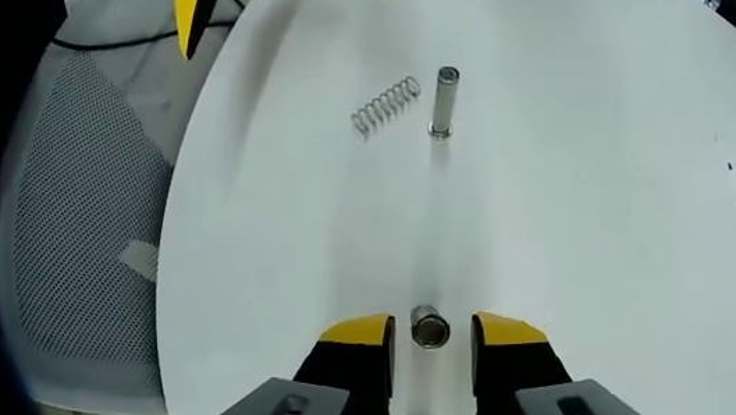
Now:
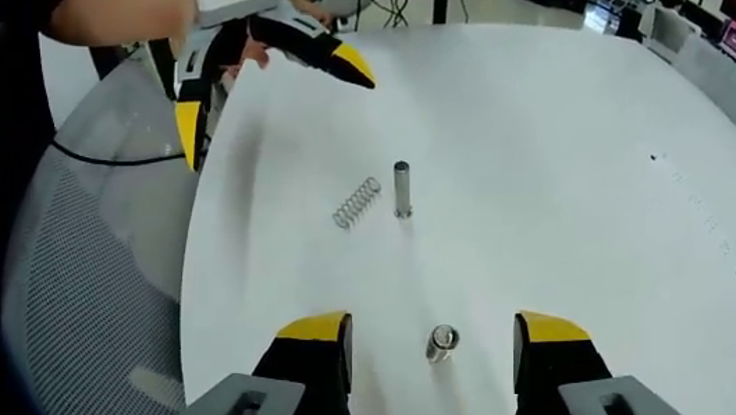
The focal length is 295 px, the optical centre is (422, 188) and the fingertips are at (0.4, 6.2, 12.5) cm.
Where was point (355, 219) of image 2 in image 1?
[379, 124]
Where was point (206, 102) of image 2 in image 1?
out of view
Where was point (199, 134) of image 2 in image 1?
[200, 14]
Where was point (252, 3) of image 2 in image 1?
out of view
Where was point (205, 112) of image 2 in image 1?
out of view
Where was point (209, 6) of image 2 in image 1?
out of view
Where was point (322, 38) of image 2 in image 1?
out of view
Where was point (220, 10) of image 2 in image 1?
out of view
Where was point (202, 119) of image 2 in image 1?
out of view
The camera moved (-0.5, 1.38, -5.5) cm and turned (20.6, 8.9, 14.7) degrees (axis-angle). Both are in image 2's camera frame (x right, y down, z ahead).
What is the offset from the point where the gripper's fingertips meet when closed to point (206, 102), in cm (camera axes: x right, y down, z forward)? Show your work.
Same point in image 1: out of view, so can't triangulate
Estimated depth ≈ 15.7 cm
Right of the camera ≈ -14.9 cm
Down from the camera ≈ -5.9 cm
Offset = (right, down, depth) − fingertips = (-14.9, -5.9, 15.7) − (0.4, 6.2, 12.5) = (-15.3, -12.1, 3.2) cm
Would closing now pinch that exact spot? no
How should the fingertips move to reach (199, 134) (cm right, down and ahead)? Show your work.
Same point in image 1: (200, 14)
Lens distortion: too large to triangulate
Estimated depth ≈ 15.2 cm
Right of the camera ≈ -14.8 cm
Down from the camera ≈ -3.6 cm
Offset = (right, down, depth) − fingertips = (-14.8, -3.6, 15.2) − (0.4, 6.2, 12.5) = (-15.2, -9.8, 2.7) cm
Would closing now pinch that exact spot? no
